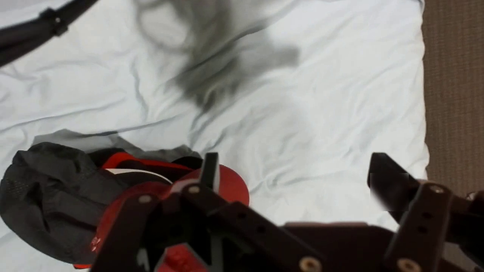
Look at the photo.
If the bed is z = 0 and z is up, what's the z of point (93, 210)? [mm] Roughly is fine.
122 millimetres
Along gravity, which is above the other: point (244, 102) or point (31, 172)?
point (31, 172)
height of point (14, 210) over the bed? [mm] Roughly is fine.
112 millimetres
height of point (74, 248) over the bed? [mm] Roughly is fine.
119 millimetres
